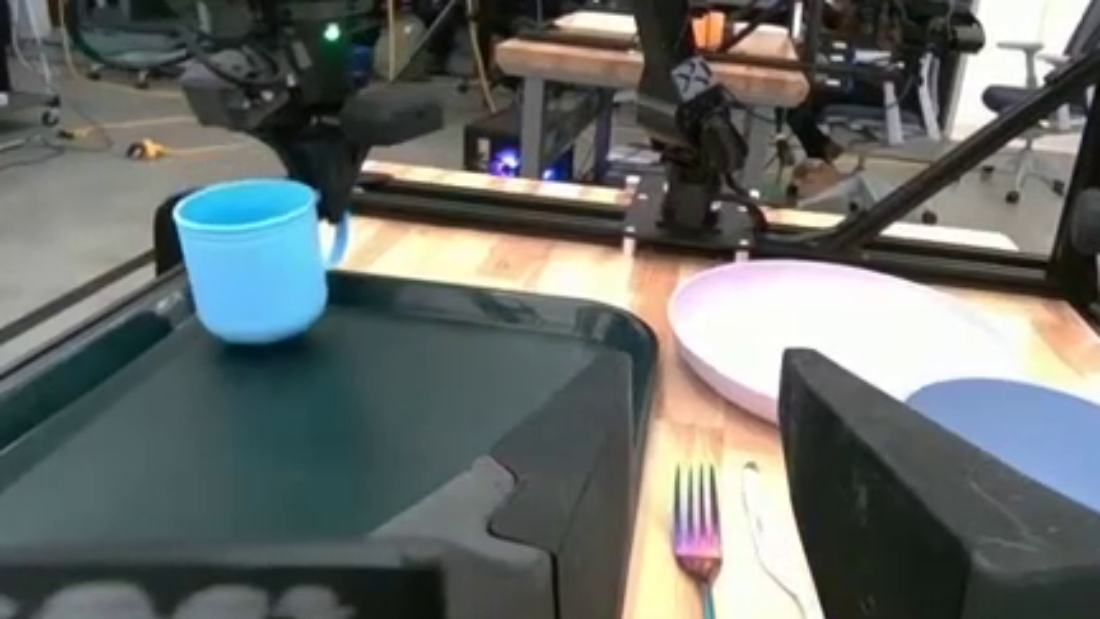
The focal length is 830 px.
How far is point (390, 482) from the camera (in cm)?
43.9
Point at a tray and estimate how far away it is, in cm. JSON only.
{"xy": [329, 413], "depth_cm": 49.3}
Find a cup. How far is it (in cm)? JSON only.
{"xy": [255, 258], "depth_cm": 52.9}
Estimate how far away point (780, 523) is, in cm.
43.6
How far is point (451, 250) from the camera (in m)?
0.755
